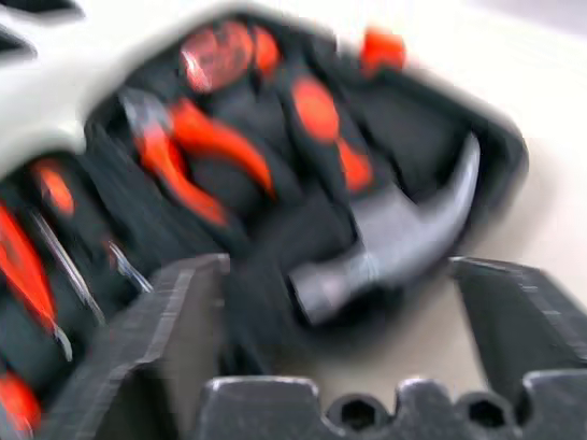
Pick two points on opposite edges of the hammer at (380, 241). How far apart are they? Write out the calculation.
Physical size ≈ 9.3 cm
Edge pixels: (294, 291), (476, 186)
Apparent size = sqrt((476 - 294)^2 + (291 - 186)^2) = 210 px
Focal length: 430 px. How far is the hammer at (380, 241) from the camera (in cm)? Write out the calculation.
Distance from the camera = focal length * physical size / apparent size = 430 * 9.3 / 210 = 19.0 cm
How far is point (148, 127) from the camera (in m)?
0.253
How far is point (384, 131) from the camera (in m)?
0.215
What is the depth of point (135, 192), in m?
0.232
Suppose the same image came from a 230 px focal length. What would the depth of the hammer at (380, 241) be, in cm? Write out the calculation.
Distance from the camera = focal length * physical size / apparent size = 230 * 9.3 / 210 = 10.2 cm
